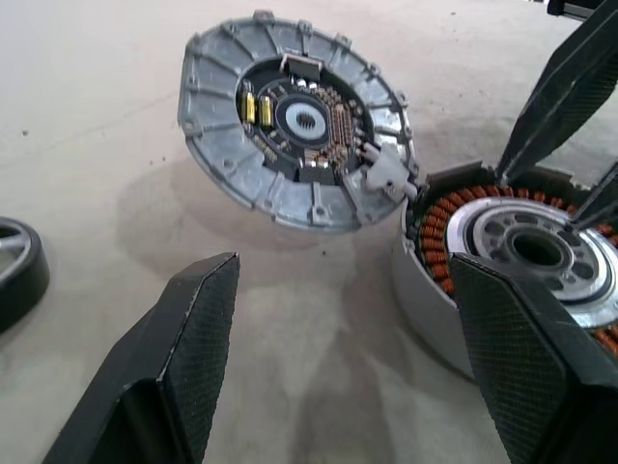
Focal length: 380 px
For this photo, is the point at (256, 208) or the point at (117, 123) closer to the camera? The point at (256, 208) is in front.
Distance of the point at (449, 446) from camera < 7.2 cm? Nope
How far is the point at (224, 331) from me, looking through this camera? Around 9.1 cm.
